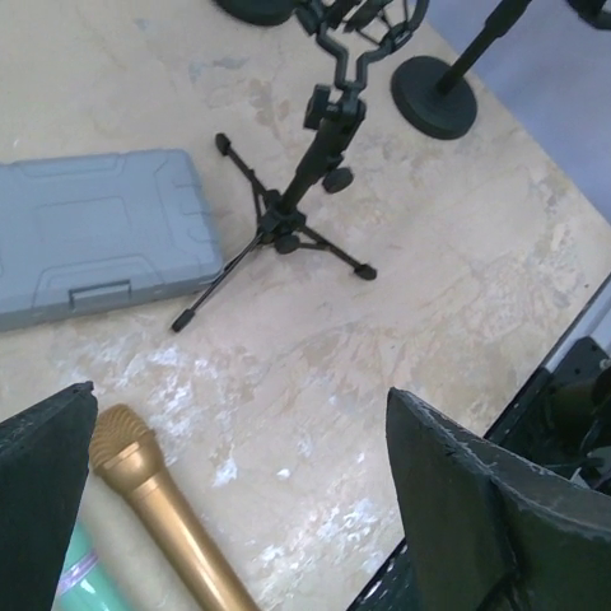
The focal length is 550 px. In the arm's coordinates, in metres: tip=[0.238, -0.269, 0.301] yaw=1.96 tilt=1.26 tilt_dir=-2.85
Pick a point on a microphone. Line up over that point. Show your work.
Microphone: pixel (125, 451)
Where the gripper would land: (148, 486)
Offset right in the picture ≈ -0.017 m
Offset up in the picture ≈ 0.021 m
Picture right, in the arm's axes = (cos(yaw), sin(yaw)) = (cos(1.96), sin(1.96)) = (-0.379, 0.925)
Picture up, in the arm's axes = (-sin(yaw), cos(yaw)) = (-0.925, -0.379)
Move = offset right × picture right + offset up × picture up = -0.017 × (-0.379, 0.925) + 0.021 × (-0.925, -0.379) = (-0.013, -0.024) m
Target = tip + move = (0.238, -0.269) + (-0.013, -0.024) = (0.225, -0.293) m
Distance to move = √((-0.013)² + (-0.024)²) = 0.027 m
Lined up before the move (within 0.02 m)? 0.027 ≥ 0.02, so no
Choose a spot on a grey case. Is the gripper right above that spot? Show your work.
Grey case: pixel (73, 236)
Where the gripper would land: (148, 486)
Offset right in the picture ≈ -0.070 m
Offset up in the picture ≈ 0.170 m
Picture right, in the arm's axes = (cos(yaw), sin(yaw)) = (cos(1.96), sin(1.96)) = (-0.379, 0.925)
Picture up, in the arm's axes = (-sin(yaw), cos(yaw)) = (-0.925, -0.379)
Move = offset right × picture right + offset up × picture up = -0.070 × (-0.379, 0.925) + 0.170 × (-0.925, -0.379) = (-0.131, -0.129) m
Target = tip + move = (0.238, -0.269) + (-0.131, -0.129) = (0.107, -0.398) m
Distance to move = √((-0.131)² + (-0.129)²) = 0.184 m
Lined up (within 0.02 m)? 0.184 ≥ 0.02, so no
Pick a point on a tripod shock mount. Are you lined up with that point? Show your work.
Tripod shock mount: pixel (335, 115)
Where the gripper would land: (148, 486)
Offset right in the picture ≈ 0.077 m
Offset up in the picture ≈ 0.199 m
Picture right, in the arm's axes = (cos(yaw), sin(yaw)) = (cos(1.96), sin(1.96)) = (-0.379, 0.925)
Picture up, in the arm's axes = (-sin(yaw), cos(yaw)) = (-0.925, -0.379)
Move = offset right × picture right + offset up × picture up = 0.077 × (-0.379, 0.925) + 0.199 × (-0.925, -0.379) = (-0.213, -0.004) m
Target = tip + move = (0.238, -0.269) + (-0.213, -0.004) = (0.025, -0.273) m
Distance to move = √((-0.213)² + (-0.004)²) = 0.213 m
Lined up (within 0.02 m)? 0.213 ≥ 0.02, so no
